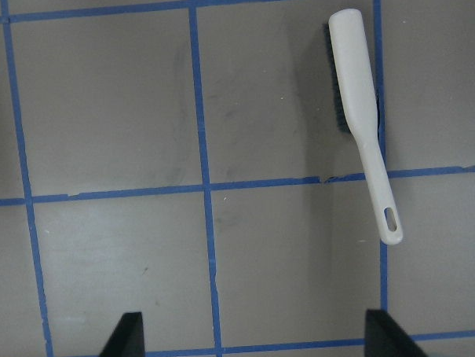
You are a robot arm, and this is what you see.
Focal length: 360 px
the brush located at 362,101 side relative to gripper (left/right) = Right.
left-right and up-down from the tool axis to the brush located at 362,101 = Right: 14.7 cm / up: 13.3 cm.
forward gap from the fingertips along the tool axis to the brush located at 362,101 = 27.6 cm.
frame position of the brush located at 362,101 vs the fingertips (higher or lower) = Higher.
